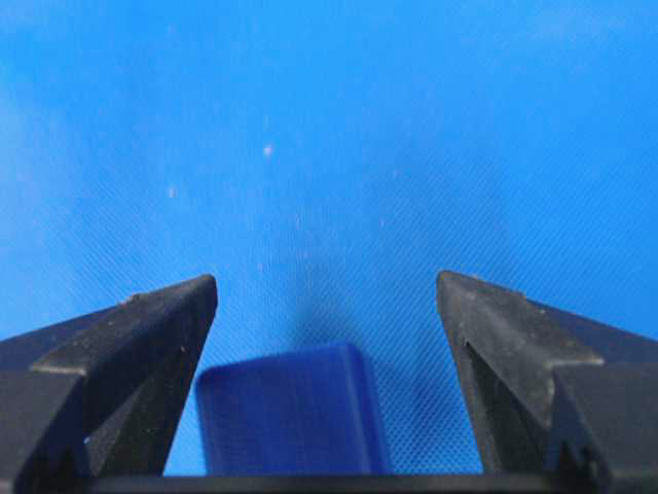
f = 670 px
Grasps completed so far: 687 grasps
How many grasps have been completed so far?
So far, 687 grasps have been completed.

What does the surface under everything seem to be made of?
Woven fabric or textured plastic

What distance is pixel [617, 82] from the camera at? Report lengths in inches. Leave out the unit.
7.9

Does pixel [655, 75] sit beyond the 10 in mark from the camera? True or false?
false

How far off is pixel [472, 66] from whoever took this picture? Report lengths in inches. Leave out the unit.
8.2

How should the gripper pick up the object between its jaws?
Close evenly on opposite sides

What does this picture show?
A dark blue block-like object sits on a bright blue textured surface, between the two dark jaws of a gripper.

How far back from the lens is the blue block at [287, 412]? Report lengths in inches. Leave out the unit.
5.8

